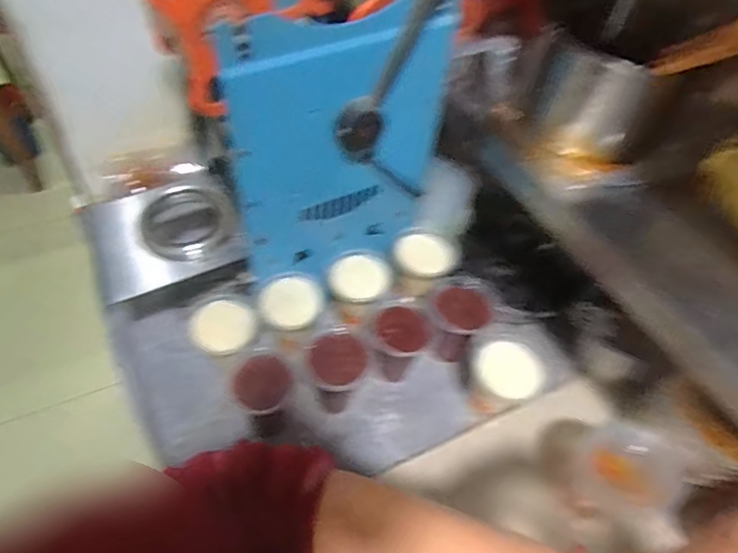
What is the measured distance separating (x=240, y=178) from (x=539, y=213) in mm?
344

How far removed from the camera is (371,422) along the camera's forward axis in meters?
0.694

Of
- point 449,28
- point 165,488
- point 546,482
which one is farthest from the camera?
point 546,482

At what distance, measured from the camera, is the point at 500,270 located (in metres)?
0.759

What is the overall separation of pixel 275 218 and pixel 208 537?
38.6 cm

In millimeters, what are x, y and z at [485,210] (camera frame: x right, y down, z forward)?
(186, -106, 826)

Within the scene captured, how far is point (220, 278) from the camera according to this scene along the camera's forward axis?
2.338ft

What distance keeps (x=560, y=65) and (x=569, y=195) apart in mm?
144

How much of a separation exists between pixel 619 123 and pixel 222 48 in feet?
1.465

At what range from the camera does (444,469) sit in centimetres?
65.0

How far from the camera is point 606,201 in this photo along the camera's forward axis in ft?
1.893

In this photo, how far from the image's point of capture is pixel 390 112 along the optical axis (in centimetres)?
56.1

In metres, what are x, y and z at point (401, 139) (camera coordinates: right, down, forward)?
(0.038, -0.163, 0.603)

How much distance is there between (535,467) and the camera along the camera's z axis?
2.152ft

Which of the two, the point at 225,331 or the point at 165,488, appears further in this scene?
the point at 225,331

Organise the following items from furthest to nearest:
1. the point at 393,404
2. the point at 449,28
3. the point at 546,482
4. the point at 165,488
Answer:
the point at 393,404, the point at 546,482, the point at 449,28, the point at 165,488

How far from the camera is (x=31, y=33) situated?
2.056 ft

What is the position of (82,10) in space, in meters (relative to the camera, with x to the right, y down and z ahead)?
(-0.428, -0.398, 0.721)

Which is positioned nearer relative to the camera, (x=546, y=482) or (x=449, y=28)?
(x=449, y=28)

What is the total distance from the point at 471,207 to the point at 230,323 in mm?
407

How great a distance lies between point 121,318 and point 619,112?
70.9 centimetres

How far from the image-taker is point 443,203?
75.8 cm

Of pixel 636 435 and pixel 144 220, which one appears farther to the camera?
pixel 144 220
